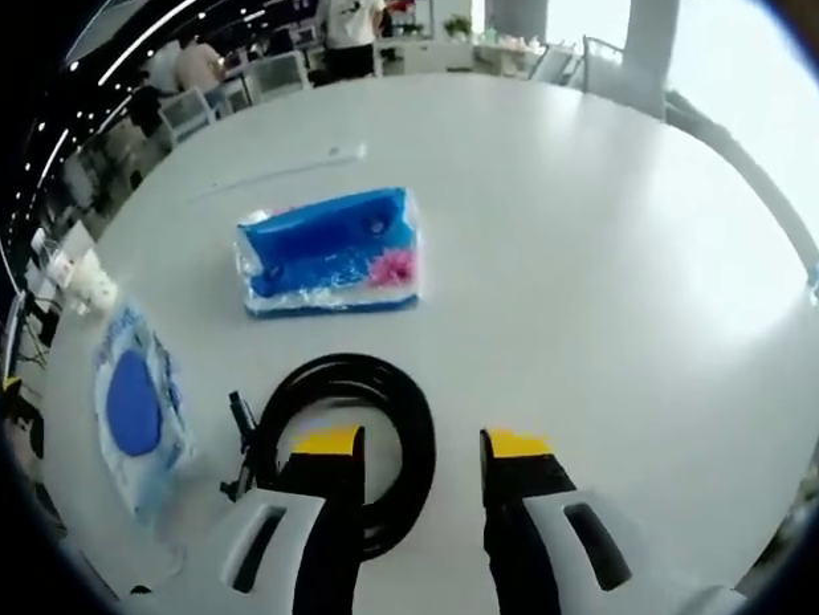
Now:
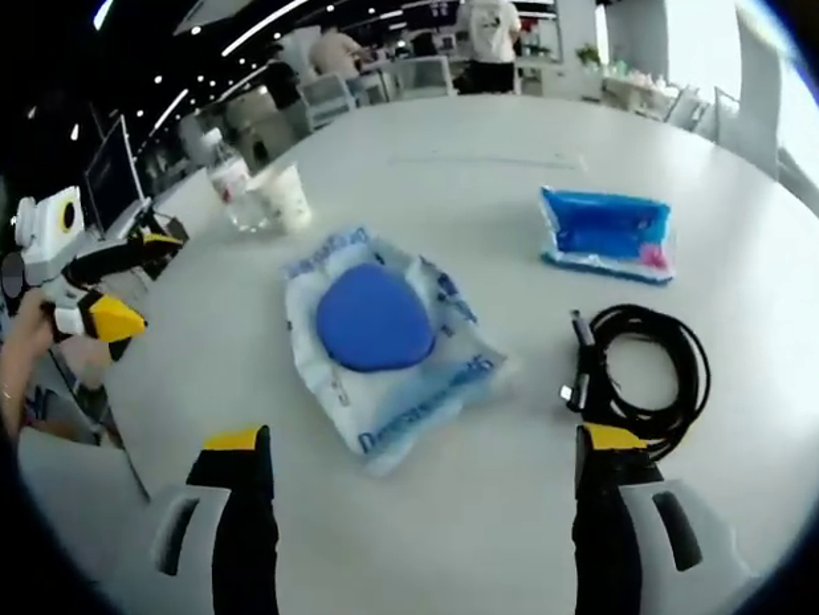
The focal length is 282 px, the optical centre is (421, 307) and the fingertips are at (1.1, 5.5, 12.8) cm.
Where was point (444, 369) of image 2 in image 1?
[164, 454]
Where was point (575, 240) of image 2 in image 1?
[285, 276]
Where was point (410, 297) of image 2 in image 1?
[146, 384]
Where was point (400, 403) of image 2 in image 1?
[147, 485]
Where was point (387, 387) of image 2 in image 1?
[142, 470]
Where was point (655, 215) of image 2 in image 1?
[388, 209]
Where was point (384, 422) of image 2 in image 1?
[142, 499]
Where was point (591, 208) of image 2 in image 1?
[298, 230]
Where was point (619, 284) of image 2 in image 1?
[345, 322]
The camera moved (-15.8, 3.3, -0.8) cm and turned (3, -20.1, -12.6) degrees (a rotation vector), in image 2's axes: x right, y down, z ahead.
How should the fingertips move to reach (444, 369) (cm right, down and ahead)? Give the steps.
In image 1: (164, 454)
Lens distortion: too large to triangulate
Depth ≈ 16.8 cm
Right of the camera = (x - centre x) × depth / focal length = (444 - 421) × 16.8 / 282 = 1.4 cm
Down from the camera = (y - centre y) × depth / focal length = (369 - 307) × 16.8 / 282 = 3.7 cm
From the fingertips = (right, down, depth) - fingertips = (1.4, 3.7, 16.8) - (1.1, 5.5, 12.8) = (0.3, -1.8, 4.0) cm
Is that point where the fingertips would close? no
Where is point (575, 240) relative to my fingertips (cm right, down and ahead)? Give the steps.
In image 1: (285, 276)
Lens distortion: too large to triangulate
Depth ≈ 21.8 cm
Right of the camera ≈ 13.6 cm
Down from the camera ≈ -6.0 cm
From the fingertips = (right, down, depth) - fingertips = (13.6, -6.0, 21.8) - (1.1, 5.5, 12.8) = (12.5, -11.5, 9.0) cm
Is that point where the fingertips would close? no
